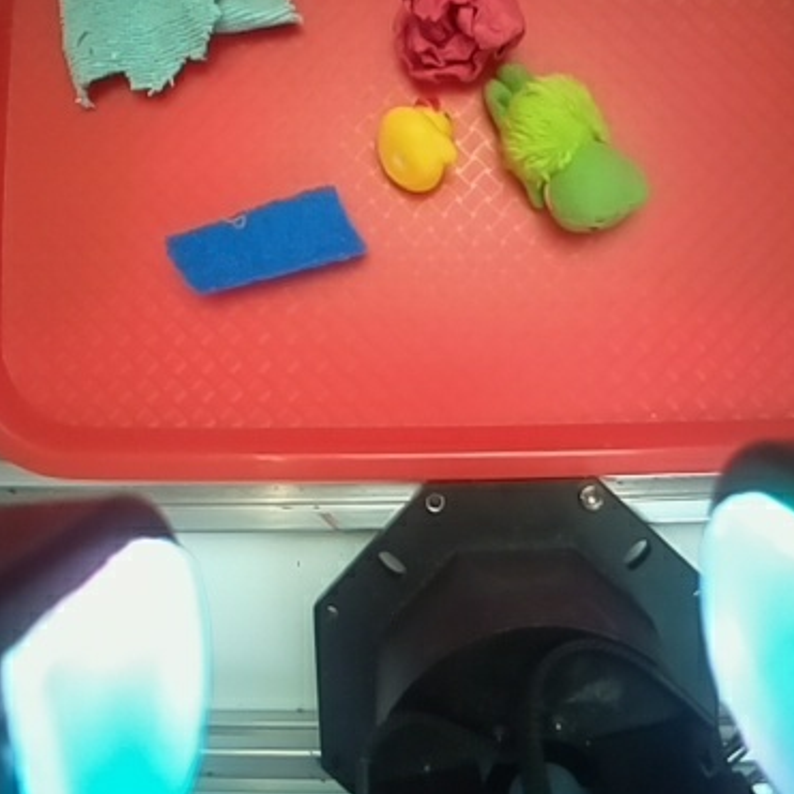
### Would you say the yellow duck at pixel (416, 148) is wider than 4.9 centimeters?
no

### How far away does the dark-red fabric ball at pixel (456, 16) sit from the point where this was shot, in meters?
Approximately 0.263 meters.

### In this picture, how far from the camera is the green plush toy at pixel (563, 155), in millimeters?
That's 259 millimeters.

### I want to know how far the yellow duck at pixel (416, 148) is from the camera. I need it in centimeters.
The yellow duck at pixel (416, 148) sits about 26.7 centimeters away.

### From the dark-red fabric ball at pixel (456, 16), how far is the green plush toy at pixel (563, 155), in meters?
That's roughly 0.066 meters.

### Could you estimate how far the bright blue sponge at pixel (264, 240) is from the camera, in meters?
It's 0.268 meters away.

